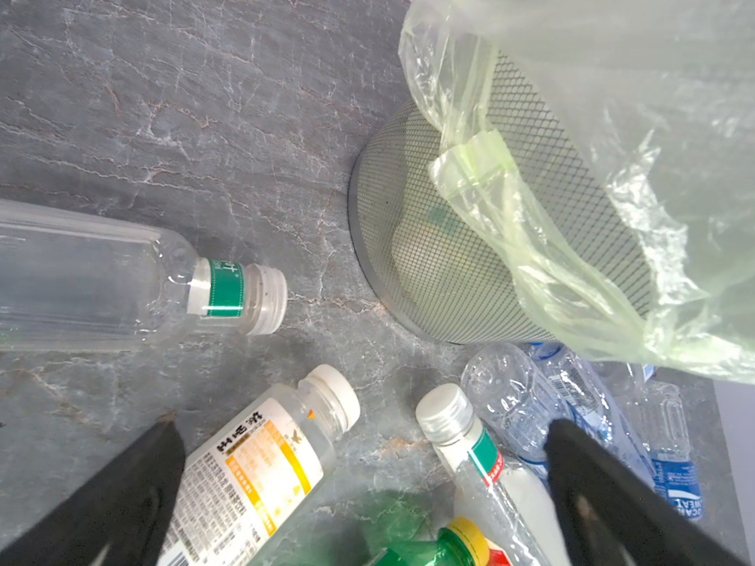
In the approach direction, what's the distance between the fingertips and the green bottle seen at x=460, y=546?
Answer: 0.07 meters
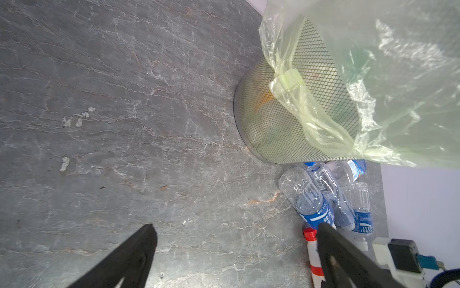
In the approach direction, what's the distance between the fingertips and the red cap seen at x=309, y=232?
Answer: 0.17 meters
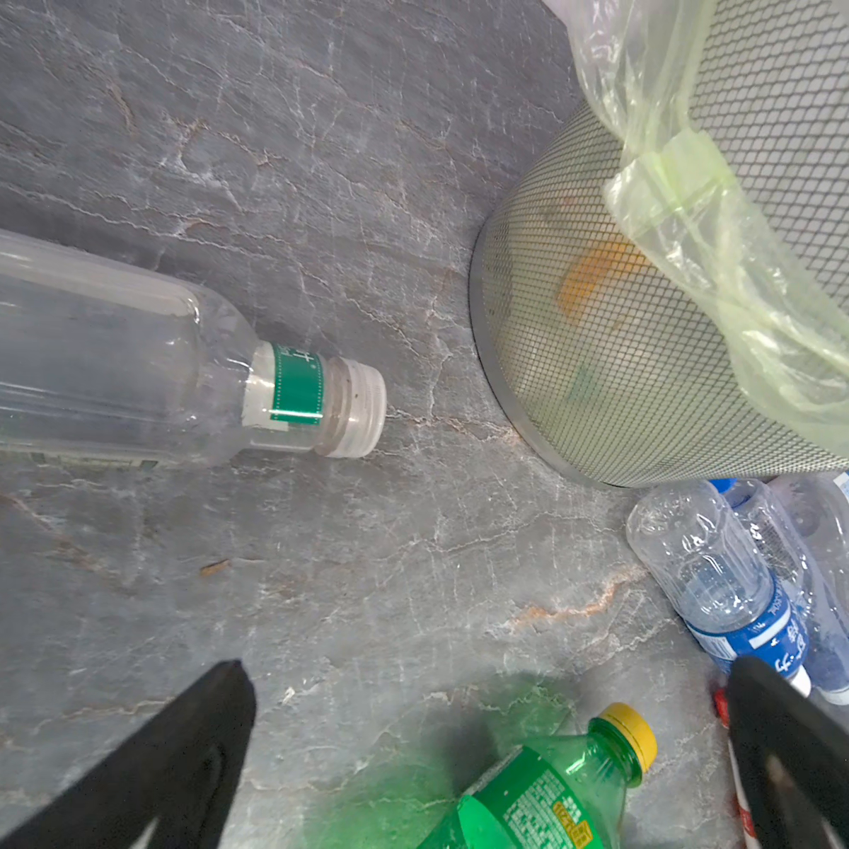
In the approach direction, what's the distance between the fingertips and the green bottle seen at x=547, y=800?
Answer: 0.05 meters
